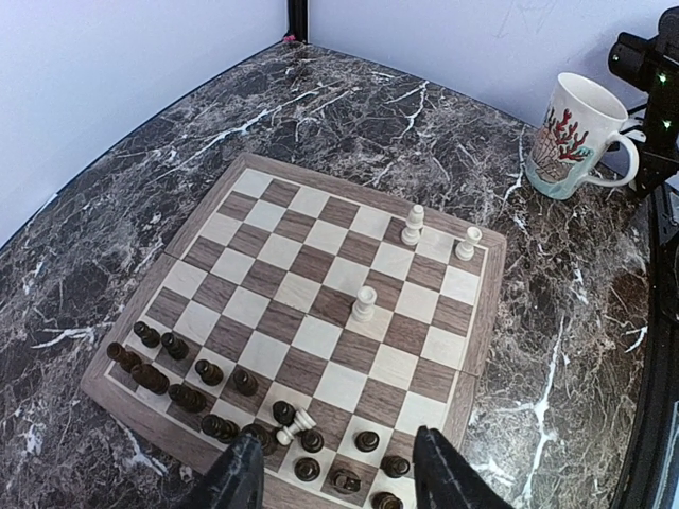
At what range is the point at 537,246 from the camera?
35.3cm

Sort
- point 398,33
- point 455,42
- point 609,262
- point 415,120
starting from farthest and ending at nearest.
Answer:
point 398,33 > point 455,42 > point 415,120 > point 609,262

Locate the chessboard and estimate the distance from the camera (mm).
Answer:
[319, 227], 323 mm

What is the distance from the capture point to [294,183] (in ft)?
1.154

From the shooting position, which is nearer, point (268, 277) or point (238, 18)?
point (268, 277)

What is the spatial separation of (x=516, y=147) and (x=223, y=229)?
40.2 cm

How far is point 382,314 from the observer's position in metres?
0.279

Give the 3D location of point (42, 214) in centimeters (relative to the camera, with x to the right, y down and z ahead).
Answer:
(-37.2, -5.3, 36.7)

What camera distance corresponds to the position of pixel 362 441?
219mm

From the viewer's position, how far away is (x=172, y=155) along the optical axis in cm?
42.3

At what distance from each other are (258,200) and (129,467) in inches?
10.38

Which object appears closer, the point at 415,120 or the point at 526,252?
the point at 526,252

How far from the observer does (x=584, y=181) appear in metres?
0.354

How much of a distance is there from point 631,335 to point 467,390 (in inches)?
8.93

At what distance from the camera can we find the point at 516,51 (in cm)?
47.7

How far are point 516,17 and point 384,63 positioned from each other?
274 mm

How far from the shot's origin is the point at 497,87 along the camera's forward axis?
542 mm

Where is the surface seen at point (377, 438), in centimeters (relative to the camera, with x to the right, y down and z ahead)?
(3.1, 12.1, 22.0)
